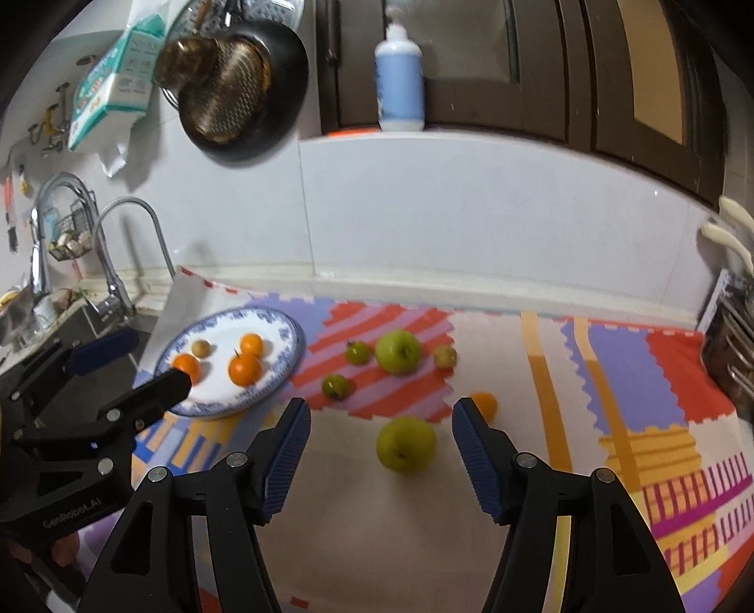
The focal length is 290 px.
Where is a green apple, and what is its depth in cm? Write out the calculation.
Location: (399, 350)
Endpoints: (375, 352), (422, 352)
Span in pixels = 422 - 375 = 47 px
Real span: about 5.0 cm
Distance from the camera = focal length * real span / span in pixels = 290 * 5.0 / 47 = 30.9 cm
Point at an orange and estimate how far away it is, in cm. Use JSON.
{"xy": [485, 401], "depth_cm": 25.2}
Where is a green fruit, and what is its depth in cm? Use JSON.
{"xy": [406, 443], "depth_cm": 20.6}
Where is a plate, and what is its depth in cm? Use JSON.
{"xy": [216, 396], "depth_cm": 29.0}
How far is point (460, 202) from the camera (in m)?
0.33
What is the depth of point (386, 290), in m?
0.41
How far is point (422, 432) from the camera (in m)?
0.21
